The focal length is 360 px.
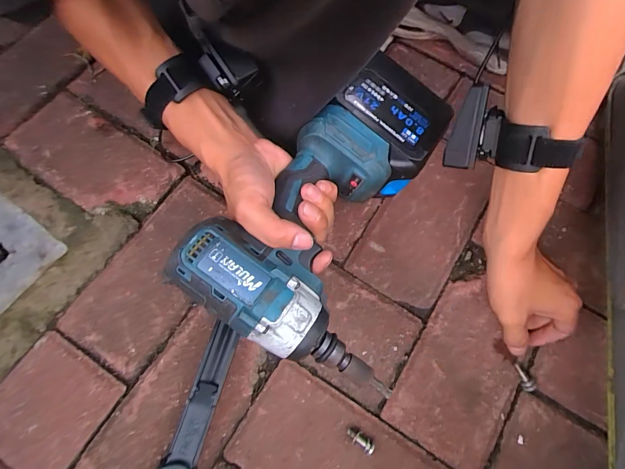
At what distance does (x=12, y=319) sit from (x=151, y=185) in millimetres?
207

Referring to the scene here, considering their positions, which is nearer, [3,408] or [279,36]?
[279,36]

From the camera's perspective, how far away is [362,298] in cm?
41.4

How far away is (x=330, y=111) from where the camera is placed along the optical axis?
12.49 inches

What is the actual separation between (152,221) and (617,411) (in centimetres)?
50.6

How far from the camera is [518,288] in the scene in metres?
0.319

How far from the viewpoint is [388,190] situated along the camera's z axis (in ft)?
1.194

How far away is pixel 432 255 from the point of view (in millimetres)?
435

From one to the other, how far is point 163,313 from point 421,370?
0.953 feet

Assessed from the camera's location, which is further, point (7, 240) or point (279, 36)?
point (7, 240)

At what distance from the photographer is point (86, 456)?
35.5 cm

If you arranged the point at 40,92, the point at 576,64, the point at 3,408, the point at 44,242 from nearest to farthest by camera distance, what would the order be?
the point at 576,64, the point at 3,408, the point at 44,242, the point at 40,92

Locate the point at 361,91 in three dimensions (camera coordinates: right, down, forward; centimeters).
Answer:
(4.5, -13.1, 33.1)

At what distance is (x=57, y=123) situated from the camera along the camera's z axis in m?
0.480

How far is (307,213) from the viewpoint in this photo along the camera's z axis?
0.289 meters

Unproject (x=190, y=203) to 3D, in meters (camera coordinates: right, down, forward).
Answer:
(-0.152, -0.039, 0.449)

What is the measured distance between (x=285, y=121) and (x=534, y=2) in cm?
20.7

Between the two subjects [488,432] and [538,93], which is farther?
[488,432]

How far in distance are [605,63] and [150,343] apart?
0.460 meters

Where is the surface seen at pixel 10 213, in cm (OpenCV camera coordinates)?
(-36.5, -2.5, 43.5)

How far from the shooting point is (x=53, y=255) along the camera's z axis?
0.419 metres

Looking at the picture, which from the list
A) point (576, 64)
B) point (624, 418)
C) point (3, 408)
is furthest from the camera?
point (3, 408)

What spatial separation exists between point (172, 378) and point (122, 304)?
0.103 m
